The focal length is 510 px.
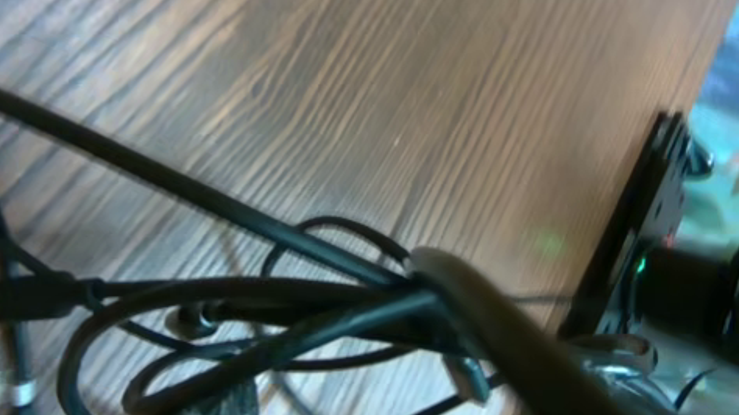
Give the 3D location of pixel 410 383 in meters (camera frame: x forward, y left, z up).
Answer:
(0.277, -0.023, -0.097)

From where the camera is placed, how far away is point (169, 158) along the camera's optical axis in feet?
0.586

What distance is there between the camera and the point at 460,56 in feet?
0.847

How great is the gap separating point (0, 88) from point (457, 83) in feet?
0.610

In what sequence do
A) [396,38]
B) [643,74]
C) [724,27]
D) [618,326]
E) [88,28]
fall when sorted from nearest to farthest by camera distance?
1. [88,28]
2. [396,38]
3. [618,326]
4. [643,74]
5. [724,27]

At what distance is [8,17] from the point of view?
14.7cm

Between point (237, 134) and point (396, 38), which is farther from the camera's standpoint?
point (396, 38)

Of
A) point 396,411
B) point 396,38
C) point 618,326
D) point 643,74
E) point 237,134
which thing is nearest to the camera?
point 237,134

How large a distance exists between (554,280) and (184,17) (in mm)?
292

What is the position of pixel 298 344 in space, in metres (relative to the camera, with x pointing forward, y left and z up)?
(0.085, 0.011, -0.023)

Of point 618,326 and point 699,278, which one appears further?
point 618,326

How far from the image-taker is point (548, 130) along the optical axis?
1.045 ft

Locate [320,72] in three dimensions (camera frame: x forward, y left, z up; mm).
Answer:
(210, 19, 55)

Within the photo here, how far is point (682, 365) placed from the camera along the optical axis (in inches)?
13.23

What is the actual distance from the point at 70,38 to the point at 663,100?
443mm

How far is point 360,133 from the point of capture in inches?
8.94

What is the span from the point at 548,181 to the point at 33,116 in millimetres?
278

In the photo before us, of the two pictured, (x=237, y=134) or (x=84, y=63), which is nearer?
(x=84, y=63)

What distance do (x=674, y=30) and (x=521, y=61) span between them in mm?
227

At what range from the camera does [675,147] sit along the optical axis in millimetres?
412

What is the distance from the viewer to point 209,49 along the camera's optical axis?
181mm

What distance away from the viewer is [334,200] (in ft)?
0.735

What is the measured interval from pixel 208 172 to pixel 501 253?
0.189m
